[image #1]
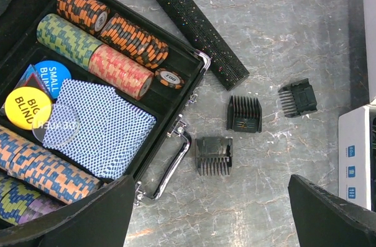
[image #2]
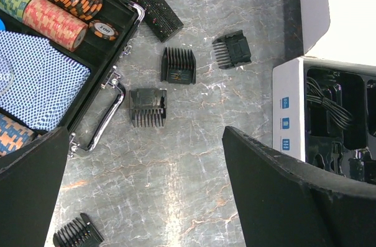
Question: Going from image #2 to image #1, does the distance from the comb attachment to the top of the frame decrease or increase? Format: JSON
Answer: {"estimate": "increase"}

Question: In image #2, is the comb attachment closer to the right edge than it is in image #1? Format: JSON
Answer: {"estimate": "no"}

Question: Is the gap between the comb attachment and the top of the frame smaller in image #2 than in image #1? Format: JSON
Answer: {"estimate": "yes"}

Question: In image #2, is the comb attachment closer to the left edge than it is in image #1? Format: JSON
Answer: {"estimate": "yes"}

